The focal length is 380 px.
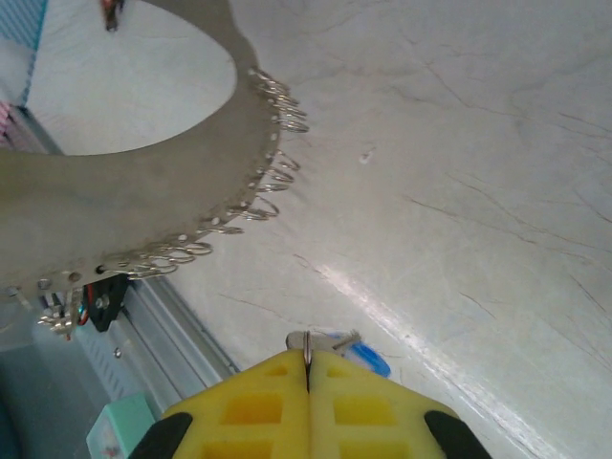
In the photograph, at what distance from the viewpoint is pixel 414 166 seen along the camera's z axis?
0.186 metres

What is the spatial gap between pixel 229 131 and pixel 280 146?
0.071 meters

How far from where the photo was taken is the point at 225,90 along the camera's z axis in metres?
0.270

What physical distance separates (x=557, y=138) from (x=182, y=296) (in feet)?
0.856

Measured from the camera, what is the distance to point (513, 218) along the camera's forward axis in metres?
0.159

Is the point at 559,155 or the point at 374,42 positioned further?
the point at 374,42

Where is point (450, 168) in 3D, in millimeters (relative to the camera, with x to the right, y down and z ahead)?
(70, -29, 175)

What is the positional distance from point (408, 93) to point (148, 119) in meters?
0.237

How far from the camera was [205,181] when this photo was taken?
168mm

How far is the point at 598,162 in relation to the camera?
0.468 feet

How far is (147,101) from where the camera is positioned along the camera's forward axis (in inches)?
13.01

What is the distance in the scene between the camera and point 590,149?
0.473ft

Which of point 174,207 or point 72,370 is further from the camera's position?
point 72,370

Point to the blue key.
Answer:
[370,363]

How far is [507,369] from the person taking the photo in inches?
6.29

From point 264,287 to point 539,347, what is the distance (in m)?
0.153

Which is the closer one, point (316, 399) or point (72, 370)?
point (316, 399)

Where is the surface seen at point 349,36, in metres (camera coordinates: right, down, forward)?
(0.027, -0.108, 0.209)
